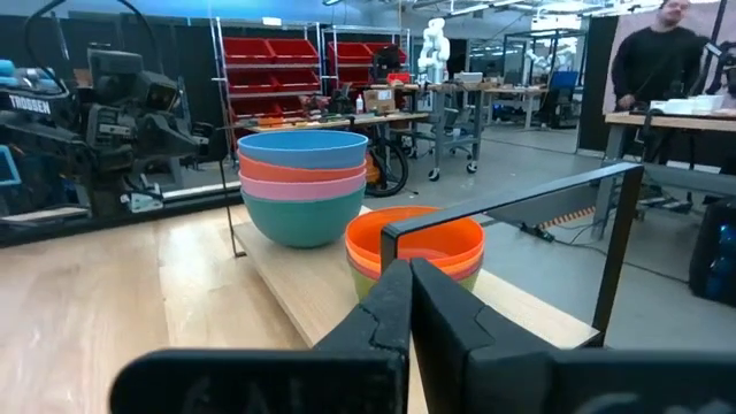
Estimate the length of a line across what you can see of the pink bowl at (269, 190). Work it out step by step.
True size ~ 13.3 cm
Edges: (242, 187), (364, 186)
Apparent size = sqrt((364 - 242)**2 + (187 - 186)**2) = 122 px
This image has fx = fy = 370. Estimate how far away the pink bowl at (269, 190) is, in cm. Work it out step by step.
Depth = focal length * true size / apparent size = 370 * 13.3 / 122 = 40.3 cm
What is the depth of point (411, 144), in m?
4.45
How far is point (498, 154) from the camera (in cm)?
461.1
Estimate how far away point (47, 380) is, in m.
0.32
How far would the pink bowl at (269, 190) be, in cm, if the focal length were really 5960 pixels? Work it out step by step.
Depth = focal length * true size / apparent size = 5960 * 13.3 / 122 = 649.7 cm
